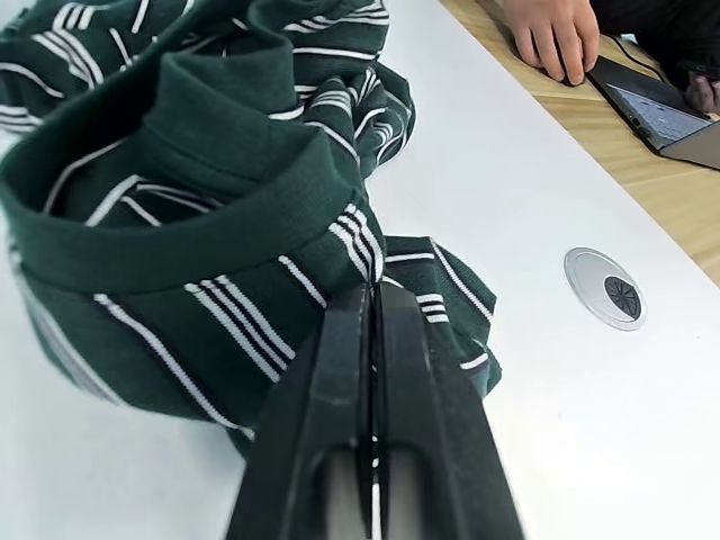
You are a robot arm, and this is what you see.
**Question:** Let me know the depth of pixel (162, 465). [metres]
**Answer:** 0.096

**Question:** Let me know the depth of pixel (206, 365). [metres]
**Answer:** 0.094

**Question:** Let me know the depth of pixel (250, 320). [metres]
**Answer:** 0.093

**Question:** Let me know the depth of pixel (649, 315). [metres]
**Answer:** 0.223

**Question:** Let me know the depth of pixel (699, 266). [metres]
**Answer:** 0.288

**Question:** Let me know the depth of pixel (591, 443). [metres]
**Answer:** 0.155

